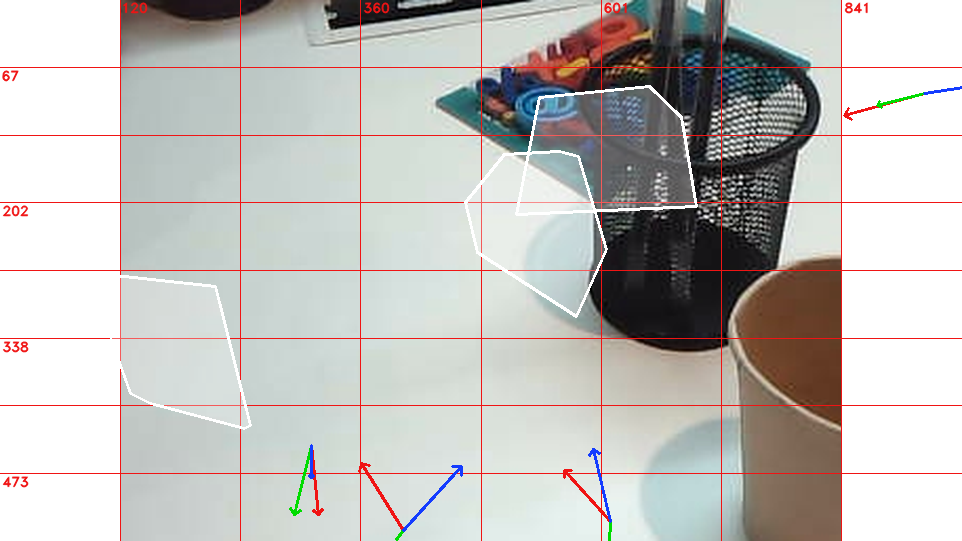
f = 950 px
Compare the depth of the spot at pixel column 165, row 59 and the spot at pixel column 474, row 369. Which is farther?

the spot at pixel column 165, row 59

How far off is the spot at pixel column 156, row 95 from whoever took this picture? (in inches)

22.3 inches

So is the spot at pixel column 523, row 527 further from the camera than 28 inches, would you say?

no

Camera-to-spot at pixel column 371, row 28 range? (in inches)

23.9 inches

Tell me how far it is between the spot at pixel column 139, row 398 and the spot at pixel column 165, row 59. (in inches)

10.5 inches

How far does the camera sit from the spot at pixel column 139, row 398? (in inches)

15.7 inches

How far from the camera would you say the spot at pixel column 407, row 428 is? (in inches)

14.7 inches

